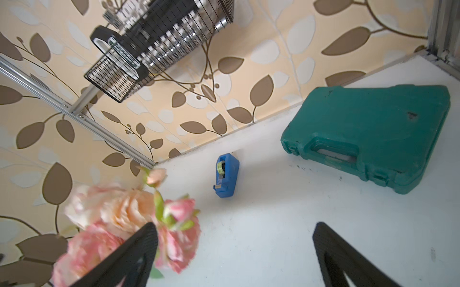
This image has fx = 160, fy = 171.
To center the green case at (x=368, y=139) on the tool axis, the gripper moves 23.6 cm to the right and 3.7 cm down.
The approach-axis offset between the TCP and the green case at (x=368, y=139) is 19.6 cm.
